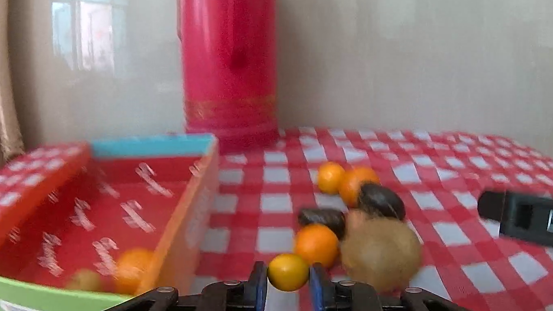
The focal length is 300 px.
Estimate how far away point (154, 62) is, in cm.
49.1
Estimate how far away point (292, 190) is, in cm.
33.5
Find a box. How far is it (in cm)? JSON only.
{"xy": [66, 208], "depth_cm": 25.9}
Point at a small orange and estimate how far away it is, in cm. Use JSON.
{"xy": [330, 173], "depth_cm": 31.1}
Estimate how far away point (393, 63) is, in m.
0.512
